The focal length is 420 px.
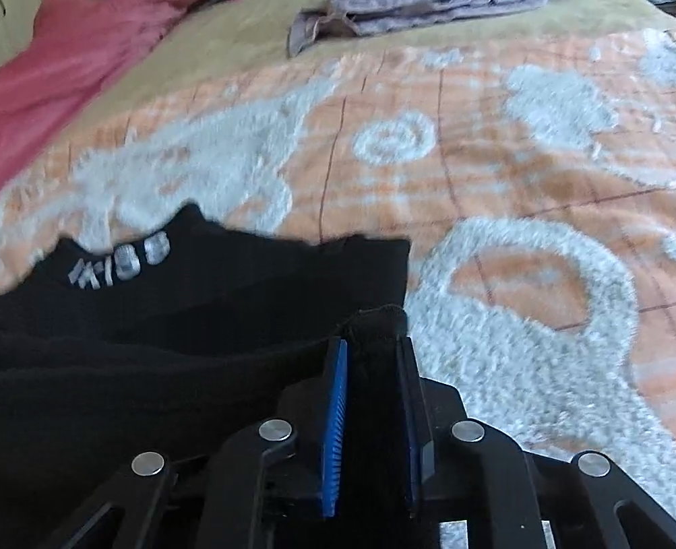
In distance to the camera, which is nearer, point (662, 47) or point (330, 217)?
point (330, 217)

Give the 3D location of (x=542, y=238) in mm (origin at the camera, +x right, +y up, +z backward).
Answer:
(102, 17, -188)

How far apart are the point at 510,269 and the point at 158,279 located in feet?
0.645

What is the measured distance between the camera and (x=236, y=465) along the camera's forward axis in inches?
2.71

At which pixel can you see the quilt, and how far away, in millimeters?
(610,184), 195 millimeters

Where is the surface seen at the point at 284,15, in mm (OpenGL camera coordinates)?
(-124, 546, -750)

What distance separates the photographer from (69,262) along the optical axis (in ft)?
0.886

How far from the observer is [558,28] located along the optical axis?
0.392m

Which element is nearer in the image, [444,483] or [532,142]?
[444,483]

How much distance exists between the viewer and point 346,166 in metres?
0.281

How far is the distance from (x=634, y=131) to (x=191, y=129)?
1.351ft

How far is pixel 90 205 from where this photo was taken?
0.360 meters

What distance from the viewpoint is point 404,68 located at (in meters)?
0.371

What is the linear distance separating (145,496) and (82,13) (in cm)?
157.8

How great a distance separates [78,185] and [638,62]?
0.625 metres

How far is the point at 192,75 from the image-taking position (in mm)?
603

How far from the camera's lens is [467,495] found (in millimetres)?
64

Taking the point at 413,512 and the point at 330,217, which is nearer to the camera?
the point at 413,512
